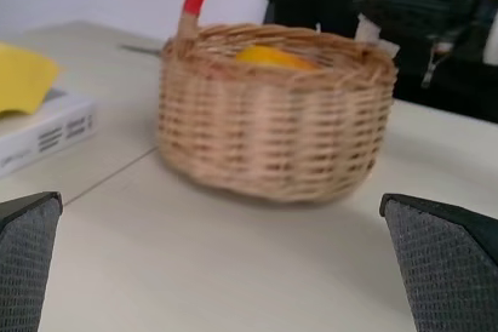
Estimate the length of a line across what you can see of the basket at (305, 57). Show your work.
True size: about 16.5 cm
Opposite edges: (181, 19), (393, 84)
Apparent size = sqrt((393 - 181)^2 + (84 - 19)^2) = 222 px
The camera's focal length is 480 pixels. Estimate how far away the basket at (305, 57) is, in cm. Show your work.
Distance = focal length * true size / apparent size = 480 * 16.5 / 222 = 35.7 cm
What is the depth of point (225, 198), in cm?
37.9
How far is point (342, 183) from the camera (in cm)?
36.6
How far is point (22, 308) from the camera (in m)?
0.079
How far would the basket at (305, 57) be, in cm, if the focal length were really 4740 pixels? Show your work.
Distance = focal length * true size / apparent size = 4740 * 16.5 / 222 = 352.3 cm
